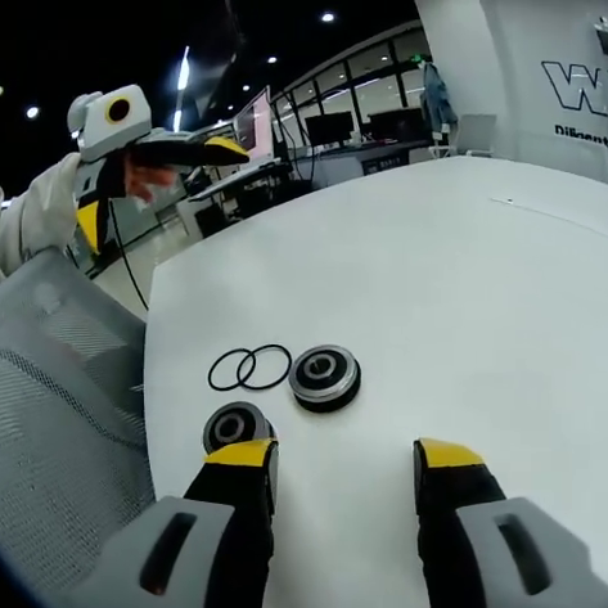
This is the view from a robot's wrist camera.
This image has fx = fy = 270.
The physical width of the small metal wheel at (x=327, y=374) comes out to 4.2 centimetres.
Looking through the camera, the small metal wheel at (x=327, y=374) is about 15.1 centimetres away.
